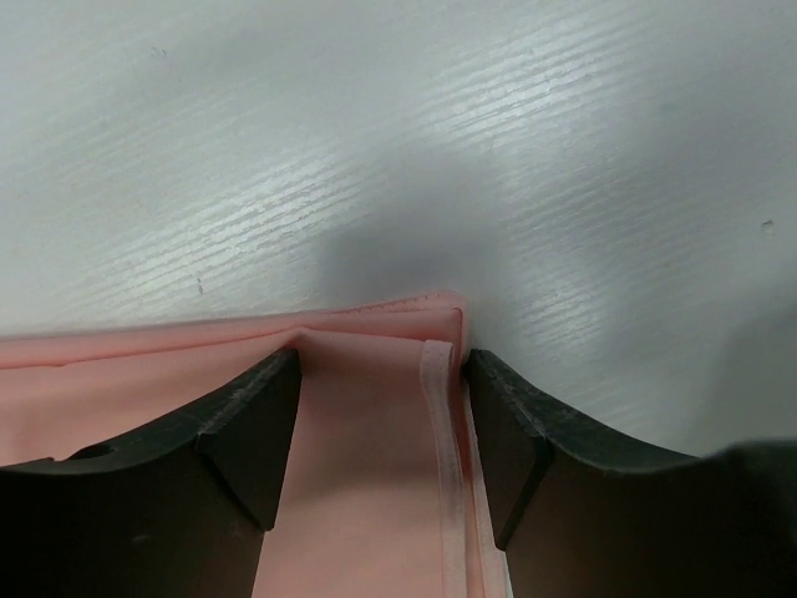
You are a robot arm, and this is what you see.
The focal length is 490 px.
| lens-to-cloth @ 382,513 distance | 0.162 m |
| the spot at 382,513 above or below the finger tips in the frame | below |
